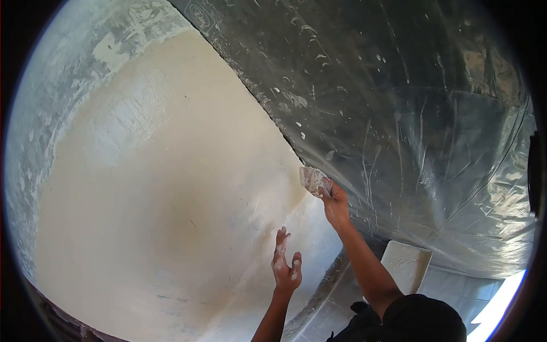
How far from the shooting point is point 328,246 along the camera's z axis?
818mm

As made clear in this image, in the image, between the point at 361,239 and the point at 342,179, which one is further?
the point at 342,179

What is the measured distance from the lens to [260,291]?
0.545 m

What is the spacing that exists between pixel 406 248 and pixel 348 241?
2.160 ft

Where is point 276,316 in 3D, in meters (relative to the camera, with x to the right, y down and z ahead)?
(0.009, 0.355, 0.336)

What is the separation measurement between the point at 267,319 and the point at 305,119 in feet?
1.662

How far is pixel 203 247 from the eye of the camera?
1.287ft

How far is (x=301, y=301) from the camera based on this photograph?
0.807 metres

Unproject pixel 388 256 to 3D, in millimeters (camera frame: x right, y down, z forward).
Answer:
(606, 428, 700)

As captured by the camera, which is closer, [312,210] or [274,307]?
[274,307]

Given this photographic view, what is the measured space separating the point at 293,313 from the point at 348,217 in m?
0.827

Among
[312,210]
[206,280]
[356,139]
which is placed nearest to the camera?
[356,139]

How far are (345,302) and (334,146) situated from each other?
1321 mm

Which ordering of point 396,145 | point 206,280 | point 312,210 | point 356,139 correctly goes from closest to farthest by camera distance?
point 396,145 → point 356,139 → point 206,280 → point 312,210

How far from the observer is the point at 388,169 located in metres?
0.355

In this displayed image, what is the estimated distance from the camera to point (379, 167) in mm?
369

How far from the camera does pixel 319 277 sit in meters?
0.859

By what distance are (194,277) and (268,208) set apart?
29.5 centimetres

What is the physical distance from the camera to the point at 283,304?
0.347m

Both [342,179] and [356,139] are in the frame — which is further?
[342,179]

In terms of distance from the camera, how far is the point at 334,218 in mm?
371

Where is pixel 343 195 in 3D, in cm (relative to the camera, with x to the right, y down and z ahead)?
(16.3, 4.8, 38.4)

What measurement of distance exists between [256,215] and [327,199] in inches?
7.91
